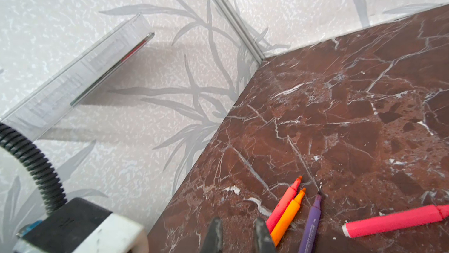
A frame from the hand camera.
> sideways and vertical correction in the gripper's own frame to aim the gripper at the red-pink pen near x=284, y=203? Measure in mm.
It's 84 millimeters to the right and 185 millimeters down.
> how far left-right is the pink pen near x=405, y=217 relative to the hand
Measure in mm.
My estimate is 192 millimeters to the right.
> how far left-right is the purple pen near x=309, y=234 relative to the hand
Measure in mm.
My estimate is 104 millimeters to the right.
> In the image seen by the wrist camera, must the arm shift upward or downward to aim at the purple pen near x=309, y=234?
In the picture, down.
